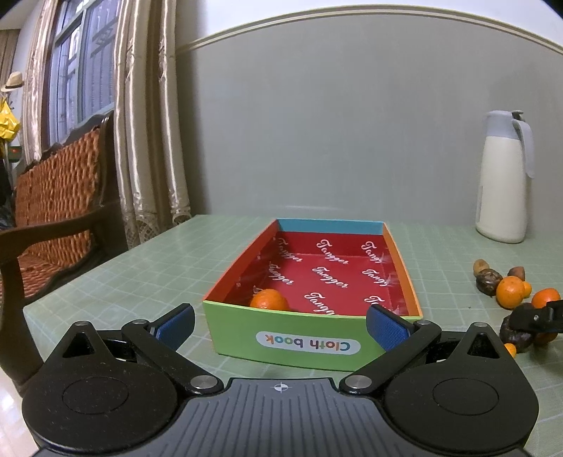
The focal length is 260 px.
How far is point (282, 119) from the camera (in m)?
0.613
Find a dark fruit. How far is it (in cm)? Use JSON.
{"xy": [487, 280], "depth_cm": 25.3}
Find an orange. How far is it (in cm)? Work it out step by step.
Pixel: (268, 298)
Endpoints: (252, 298), (286, 300)
Apparent size = √((286 - 252)² + (300 - 298)²) = 34 px
Actual size ≈ 3.2 cm
Distance = focal length × actual size / apparent size = 260 × 3.2 / 34 = 24.5 cm
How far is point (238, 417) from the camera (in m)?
0.048
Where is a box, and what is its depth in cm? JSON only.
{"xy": [331, 269], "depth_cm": 35.9}
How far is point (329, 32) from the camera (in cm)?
48.9
